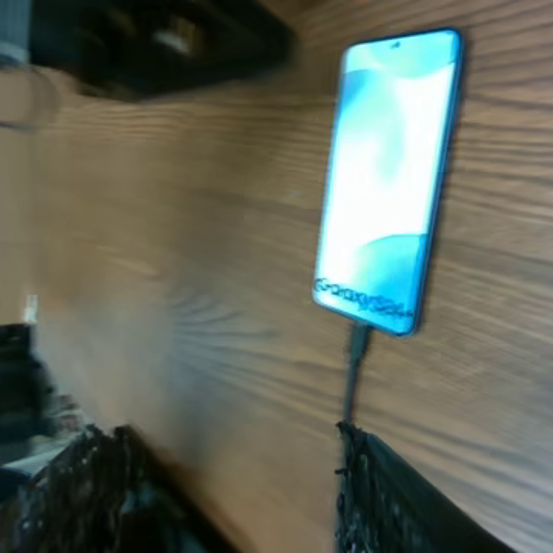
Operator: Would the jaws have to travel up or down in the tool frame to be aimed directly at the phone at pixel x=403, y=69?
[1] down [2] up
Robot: [2]
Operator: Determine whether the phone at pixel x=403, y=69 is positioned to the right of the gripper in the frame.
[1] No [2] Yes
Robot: [2]
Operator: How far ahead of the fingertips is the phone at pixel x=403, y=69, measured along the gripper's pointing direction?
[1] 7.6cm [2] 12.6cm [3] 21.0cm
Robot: [3]
